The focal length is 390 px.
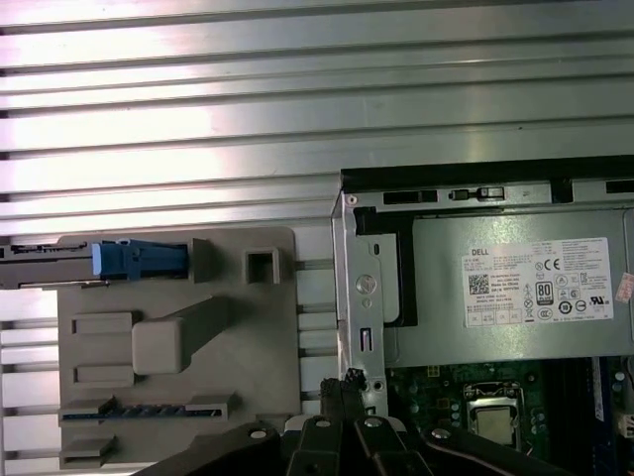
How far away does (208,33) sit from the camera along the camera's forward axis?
0.364 meters

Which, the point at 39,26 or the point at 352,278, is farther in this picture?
the point at 39,26

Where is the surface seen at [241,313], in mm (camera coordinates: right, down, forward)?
(-69, 64, 354)

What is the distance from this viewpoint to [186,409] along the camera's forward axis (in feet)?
1.077

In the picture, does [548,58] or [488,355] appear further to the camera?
[548,58]

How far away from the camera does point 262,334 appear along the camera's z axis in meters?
0.353

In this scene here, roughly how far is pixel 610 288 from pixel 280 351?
0.251m

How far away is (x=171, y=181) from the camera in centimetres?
36.2

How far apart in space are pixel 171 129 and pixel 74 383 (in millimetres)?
242

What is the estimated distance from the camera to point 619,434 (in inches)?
12.47

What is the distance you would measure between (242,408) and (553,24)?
456 millimetres

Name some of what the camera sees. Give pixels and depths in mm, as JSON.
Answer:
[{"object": "disk", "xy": [59, 254], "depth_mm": 208}]

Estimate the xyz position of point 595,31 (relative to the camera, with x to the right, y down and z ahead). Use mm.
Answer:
(260, -197, 362)

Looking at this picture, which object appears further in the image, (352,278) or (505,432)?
(505,432)

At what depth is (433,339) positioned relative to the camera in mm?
201

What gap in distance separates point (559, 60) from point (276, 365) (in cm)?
38.4

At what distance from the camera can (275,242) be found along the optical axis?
0.356m

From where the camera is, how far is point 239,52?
0.364 meters
